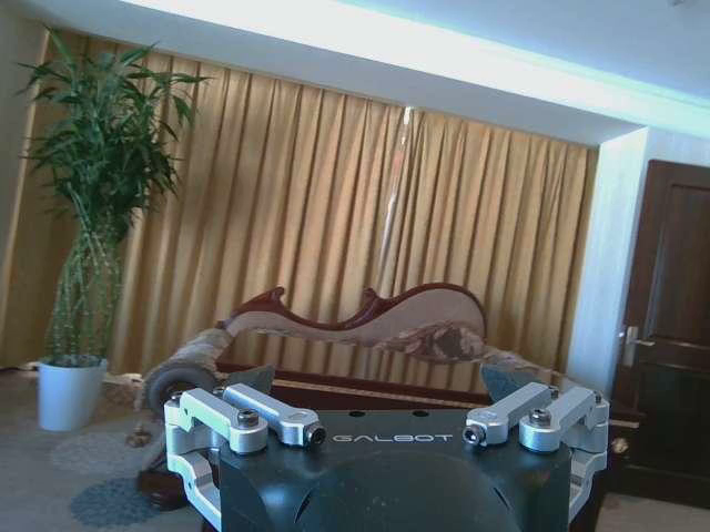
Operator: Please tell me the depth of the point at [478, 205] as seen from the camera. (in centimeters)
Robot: Maybe 347.4 cm.
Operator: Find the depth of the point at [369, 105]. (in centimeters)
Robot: 328.1 cm from the camera.
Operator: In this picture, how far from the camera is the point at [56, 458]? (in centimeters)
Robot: 202.4 cm from the camera.
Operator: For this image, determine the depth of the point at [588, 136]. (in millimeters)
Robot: Roughly 3094 mm from the viewpoint.
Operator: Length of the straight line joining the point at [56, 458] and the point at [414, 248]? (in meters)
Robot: 2.525 m
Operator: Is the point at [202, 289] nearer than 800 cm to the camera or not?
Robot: Yes
